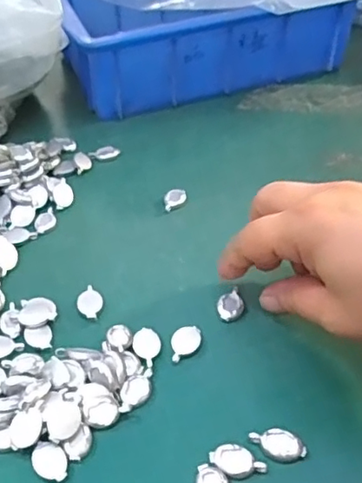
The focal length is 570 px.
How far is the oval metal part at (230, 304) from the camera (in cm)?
31.1
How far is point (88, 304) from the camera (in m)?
0.318
